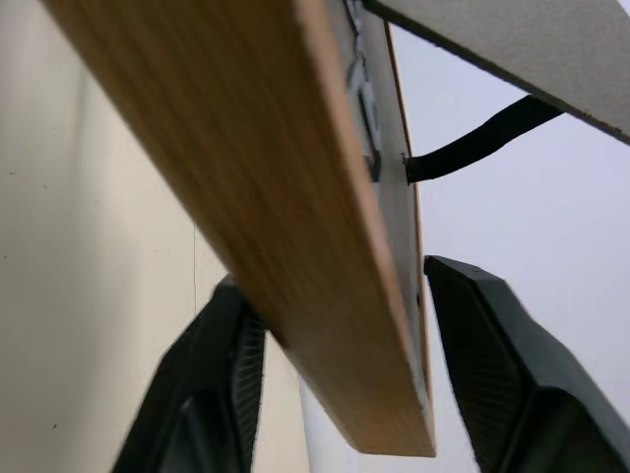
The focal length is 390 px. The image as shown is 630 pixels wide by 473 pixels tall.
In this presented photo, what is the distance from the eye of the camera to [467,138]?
14.1 centimetres

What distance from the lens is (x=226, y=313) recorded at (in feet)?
0.236

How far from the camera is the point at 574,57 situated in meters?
0.066

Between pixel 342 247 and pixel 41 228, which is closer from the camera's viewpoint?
pixel 342 247

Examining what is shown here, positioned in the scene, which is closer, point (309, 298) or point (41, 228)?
point (309, 298)

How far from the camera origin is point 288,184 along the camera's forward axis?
0.052 m

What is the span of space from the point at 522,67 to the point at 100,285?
196mm

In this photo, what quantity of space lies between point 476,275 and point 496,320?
0.048 feet

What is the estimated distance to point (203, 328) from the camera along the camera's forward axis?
0.228 ft

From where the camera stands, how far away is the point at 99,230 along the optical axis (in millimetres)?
199

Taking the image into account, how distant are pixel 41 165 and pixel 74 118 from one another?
0.134 feet

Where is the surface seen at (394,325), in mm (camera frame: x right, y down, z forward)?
(14, 15, 66)

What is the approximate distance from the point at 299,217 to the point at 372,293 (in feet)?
0.056

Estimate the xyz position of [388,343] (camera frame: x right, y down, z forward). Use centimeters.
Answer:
(1.3, 1.9, 6.9)

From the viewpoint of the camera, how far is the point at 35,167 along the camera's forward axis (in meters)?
0.168

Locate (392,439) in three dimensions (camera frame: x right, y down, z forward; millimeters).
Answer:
(22, 55, 106)

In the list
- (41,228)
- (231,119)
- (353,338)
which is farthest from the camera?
(41,228)

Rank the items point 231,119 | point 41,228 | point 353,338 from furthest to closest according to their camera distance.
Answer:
point 41,228, point 353,338, point 231,119

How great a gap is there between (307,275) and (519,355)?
3.5 centimetres

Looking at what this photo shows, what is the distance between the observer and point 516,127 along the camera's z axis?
126mm

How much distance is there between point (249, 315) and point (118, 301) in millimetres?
156

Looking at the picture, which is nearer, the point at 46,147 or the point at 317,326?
the point at 317,326

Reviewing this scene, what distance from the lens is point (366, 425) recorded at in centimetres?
10.1
